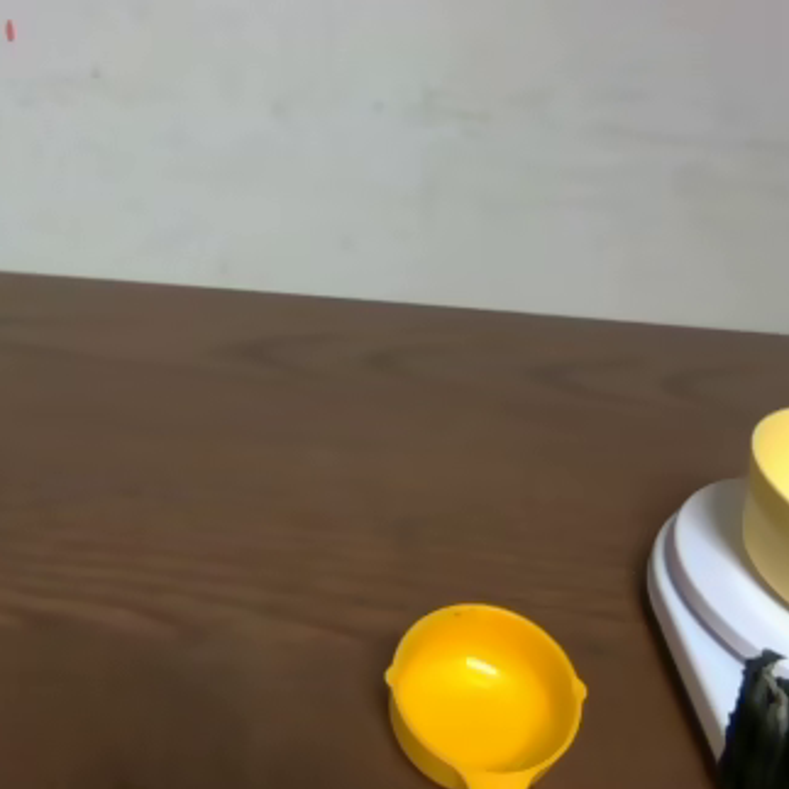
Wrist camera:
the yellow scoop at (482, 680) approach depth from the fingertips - 15.5 cm.
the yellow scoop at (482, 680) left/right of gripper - Right.
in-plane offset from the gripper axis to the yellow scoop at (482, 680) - 4.7 cm to the right; 13.7 cm down.
